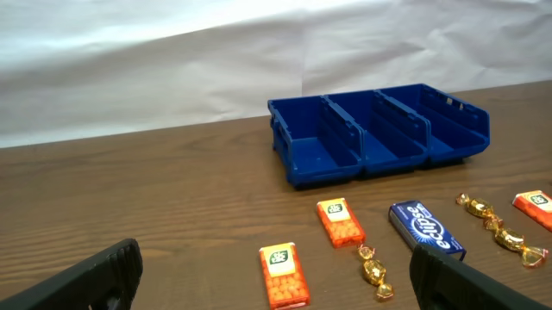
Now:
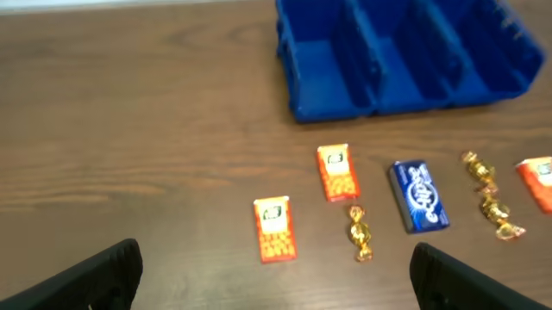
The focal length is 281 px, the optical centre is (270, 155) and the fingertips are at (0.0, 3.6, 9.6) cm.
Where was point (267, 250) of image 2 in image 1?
[276, 295]
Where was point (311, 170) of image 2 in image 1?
[314, 224]
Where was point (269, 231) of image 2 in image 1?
[277, 274]
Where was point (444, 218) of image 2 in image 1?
[457, 244]
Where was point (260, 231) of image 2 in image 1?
[267, 276]
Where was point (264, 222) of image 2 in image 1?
[271, 266]
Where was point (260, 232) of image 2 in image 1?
[267, 277]
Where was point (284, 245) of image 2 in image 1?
[294, 289]
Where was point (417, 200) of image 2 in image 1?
[422, 231]
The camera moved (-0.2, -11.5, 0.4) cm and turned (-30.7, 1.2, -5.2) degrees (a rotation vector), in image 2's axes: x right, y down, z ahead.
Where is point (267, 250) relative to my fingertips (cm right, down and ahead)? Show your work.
In image 1: (276, 295)
Lens distortion: small
Without the rotation = (276, 295) rotated by (30.7, -1.2, 5.2) degrees = (265, 134)
Parallax in y = 134 - 250 = -116 px
Pixels from centre = 134 - 155 = -21 px
Depth = (focal length · move down - pixels from centre · move ahead) / parallax = (281 · (-11.5) - (-21) · 0.4) / (-116) = (-3231.5 - (-8.4)) / (-116) = -3223.1 / (-116) = 27.8 cm
Right of the camera = (x - centre x) · depth / focal length = (267 - 270) · 27.8 / 281 = -0.3 cm
Down from the camera = (y - centre y) · depth / focal length = (250 - 155) · 27.8 / 281 = 9.4 cm
Offset = (right, down, depth) - fingertips = (-0.3, 9.4, 27.8) - (0.0, 3.6, 9.6) = (-0.3, 5.8, 18.2) cm
Between the fingers? no
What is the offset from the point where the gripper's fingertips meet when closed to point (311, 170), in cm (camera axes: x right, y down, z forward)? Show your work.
In image 1: (314, 224)
Lens distortion: small
Without the rotation = (314, 224) rotated by (30.7, -1.2, 5.2) degrees = (309, 73)
Parallax in y = 73 - 170 = -97 px
Pixels from centre = 73 - 155 = -82 px
Depth = (focal length · move down - pixels from centre · move ahead) / parallax = (281 · (-11.5) - (-82) · 0.4) / (-97) = (-3231.5 - (-32.8)) / (-97) = -3198.7 / (-97) = 33.0 cm
Right of the camera = (x - centre x) · depth / focal length = (311 - 270) · 33.0 / 281 = 4.8 cm
Down from the camera = (y - centre y) · depth / focal length = (170 - 155) · 33.0 / 281 = 1.8 cm
Offset = (right, down, depth) - fingertips = (4.8, 1.8, 33.0) - (0.0, 3.6, 9.6) = (4.8, -1.8, 23.4) cm
Between the fingers? no
